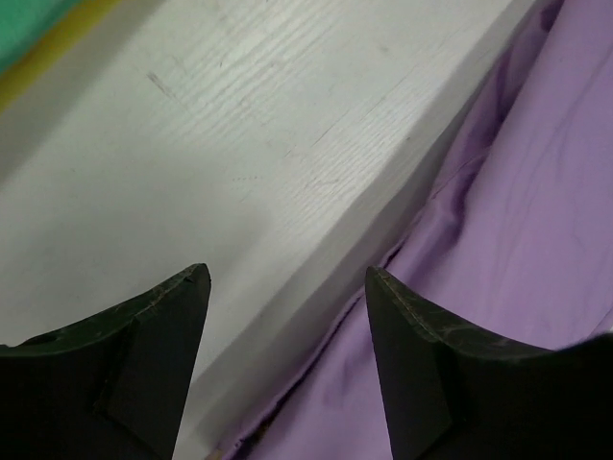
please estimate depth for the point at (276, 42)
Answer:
7.8 inches.
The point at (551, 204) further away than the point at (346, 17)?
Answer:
Yes.
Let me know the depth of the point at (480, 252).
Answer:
10.1 inches.
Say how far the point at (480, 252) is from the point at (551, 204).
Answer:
2.8 inches.
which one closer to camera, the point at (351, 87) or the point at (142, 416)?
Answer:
The point at (142, 416).
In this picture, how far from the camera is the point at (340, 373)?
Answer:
9.4 inches.
